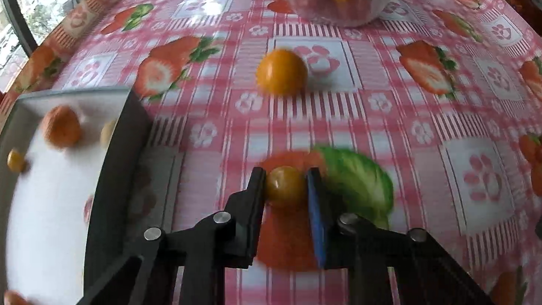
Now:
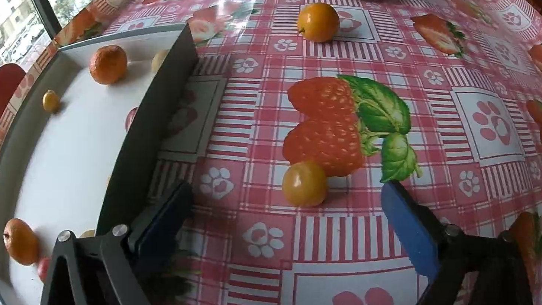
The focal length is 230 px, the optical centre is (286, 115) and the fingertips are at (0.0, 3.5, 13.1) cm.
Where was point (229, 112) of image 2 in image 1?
[188, 202]
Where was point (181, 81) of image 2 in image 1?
[134, 158]
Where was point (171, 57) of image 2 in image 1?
[119, 131]
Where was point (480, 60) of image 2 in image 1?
[472, 96]
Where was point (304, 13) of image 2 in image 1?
[266, 62]
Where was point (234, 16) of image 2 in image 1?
[193, 58]
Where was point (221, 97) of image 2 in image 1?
[177, 182]
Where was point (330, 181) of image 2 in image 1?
[300, 277]
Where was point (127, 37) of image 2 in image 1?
[78, 94]
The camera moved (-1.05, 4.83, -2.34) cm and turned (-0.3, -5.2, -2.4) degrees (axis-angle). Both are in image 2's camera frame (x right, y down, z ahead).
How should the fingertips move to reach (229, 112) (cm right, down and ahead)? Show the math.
Same point in image 1: (188, 202)
Lens distortion: too large to triangulate
Depth by eye ≈ 14.6 cm
Right of the camera = (x - centre x) · depth / focal length = (229 - 286) · 14.6 / 230 = -3.6 cm
Down from the camera = (y - centre y) · depth / focal length = (112 - 115) · 14.6 / 230 = -0.2 cm
Offset = (right, down, depth) - fingertips = (-3.6, -0.2, 14.6) - (0.0, 3.5, 13.1) = (-3.6, -3.7, 1.5) cm
Between the fingers? no
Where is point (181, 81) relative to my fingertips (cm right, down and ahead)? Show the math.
Same point in image 1: (134, 158)
Lens distortion: too large to triangulate
Depth by eye ≈ 15.7 cm
Right of the camera ≈ -7.8 cm
Down from the camera ≈ -2.6 cm
Offset = (right, down, depth) - fingertips = (-7.8, -2.6, 15.7) - (0.0, 3.5, 13.1) = (-7.8, -6.1, 2.6) cm
Between the fingers? no
